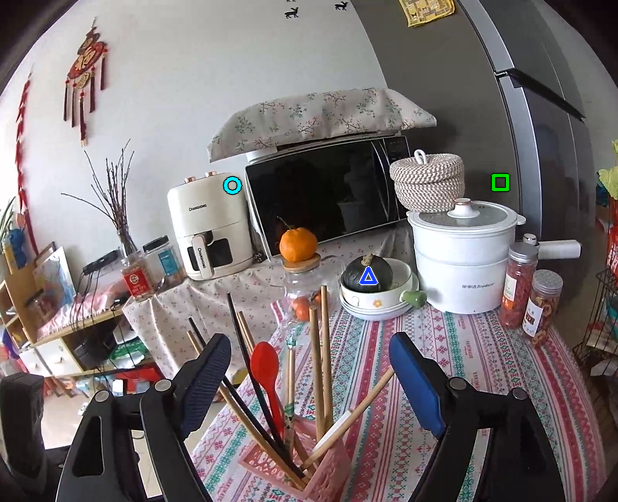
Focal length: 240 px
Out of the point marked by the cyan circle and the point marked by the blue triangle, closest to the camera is the point marked by the blue triangle.
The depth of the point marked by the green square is 0.48 m.
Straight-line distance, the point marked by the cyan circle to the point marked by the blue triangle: 0.46 m.
